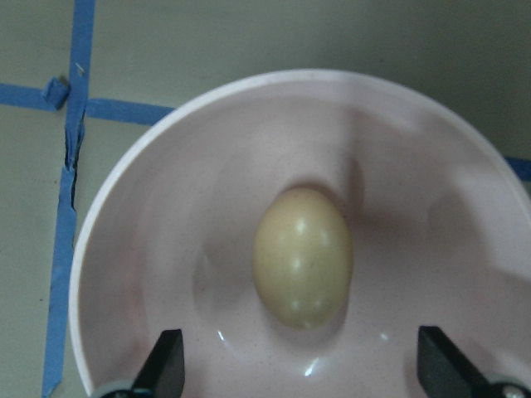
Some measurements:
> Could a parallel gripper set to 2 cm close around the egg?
nope
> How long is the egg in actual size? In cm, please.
roughly 6 cm
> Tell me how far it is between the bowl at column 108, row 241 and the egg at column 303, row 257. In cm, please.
roughly 7 cm
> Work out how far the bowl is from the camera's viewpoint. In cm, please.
roughly 13 cm
